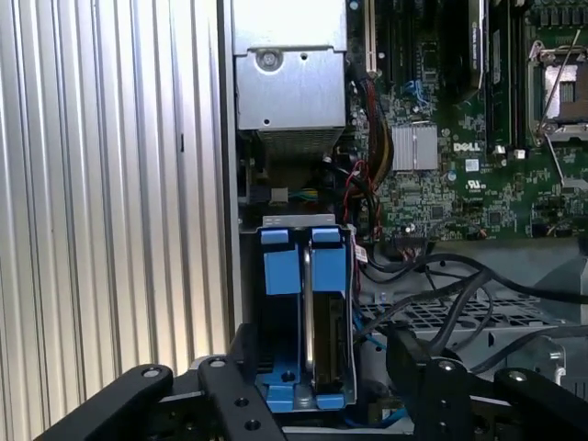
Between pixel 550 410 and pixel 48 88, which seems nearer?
pixel 550 410

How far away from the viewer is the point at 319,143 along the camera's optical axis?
262 mm

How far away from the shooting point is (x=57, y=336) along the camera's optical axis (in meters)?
0.375

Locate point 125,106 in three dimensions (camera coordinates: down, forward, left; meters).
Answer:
(-0.122, 0.370, 0.172)

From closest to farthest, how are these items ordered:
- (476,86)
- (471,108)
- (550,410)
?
1. (550,410)
2. (476,86)
3. (471,108)

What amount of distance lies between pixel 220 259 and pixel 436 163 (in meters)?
0.238

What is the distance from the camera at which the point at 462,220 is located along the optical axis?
362mm

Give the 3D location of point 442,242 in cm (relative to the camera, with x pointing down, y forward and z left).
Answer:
(1.7, 37.0, -15.2)

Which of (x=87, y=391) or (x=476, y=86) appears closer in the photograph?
(x=476, y=86)

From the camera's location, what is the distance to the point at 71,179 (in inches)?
14.55

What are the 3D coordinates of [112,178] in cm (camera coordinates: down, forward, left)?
(-4.8, 37.1, 18.5)

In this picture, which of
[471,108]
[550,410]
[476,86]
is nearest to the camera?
[550,410]

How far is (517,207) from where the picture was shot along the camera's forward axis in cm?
36.4

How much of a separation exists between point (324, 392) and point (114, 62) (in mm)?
368

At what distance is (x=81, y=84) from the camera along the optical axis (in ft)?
1.209

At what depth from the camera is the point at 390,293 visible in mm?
374

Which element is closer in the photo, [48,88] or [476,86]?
[476,86]

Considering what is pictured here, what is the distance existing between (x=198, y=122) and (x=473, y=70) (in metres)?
0.258

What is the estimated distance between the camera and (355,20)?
34.7 cm

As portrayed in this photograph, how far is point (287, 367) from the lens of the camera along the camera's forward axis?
0.270m

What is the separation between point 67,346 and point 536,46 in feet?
1.843

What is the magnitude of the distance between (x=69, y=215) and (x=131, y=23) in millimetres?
208

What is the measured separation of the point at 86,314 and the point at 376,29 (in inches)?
16.04
